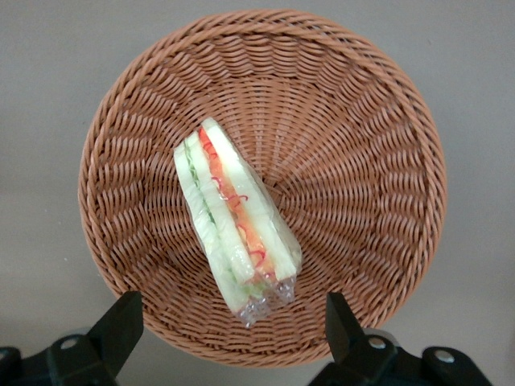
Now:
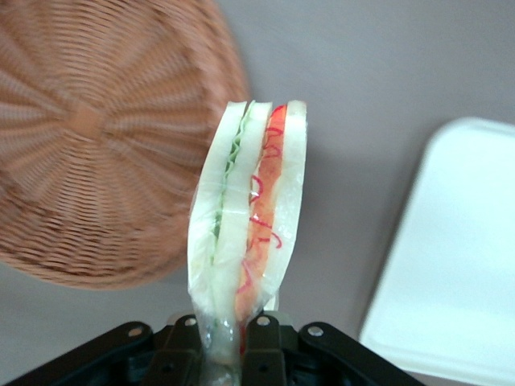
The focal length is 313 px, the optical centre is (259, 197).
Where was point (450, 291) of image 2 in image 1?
out of view
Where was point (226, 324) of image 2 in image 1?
moved
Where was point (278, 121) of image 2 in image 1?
moved
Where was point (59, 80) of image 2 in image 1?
hidden
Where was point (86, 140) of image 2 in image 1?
hidden
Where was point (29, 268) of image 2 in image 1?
[216, 355]
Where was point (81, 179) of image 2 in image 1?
hidden
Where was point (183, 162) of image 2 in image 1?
[353, 227]
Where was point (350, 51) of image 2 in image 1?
[495, 107]
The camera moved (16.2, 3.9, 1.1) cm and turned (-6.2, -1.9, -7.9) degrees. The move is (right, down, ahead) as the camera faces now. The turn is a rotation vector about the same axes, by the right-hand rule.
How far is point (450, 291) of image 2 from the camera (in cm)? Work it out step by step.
Same point in image 1: out of view, so can't triangulate
Estimated depth ≈ 31.7 cm
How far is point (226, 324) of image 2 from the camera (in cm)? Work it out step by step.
Same point in image 1: it moved, so can't triangulate
Estimated depth ≈ 11.9 cm
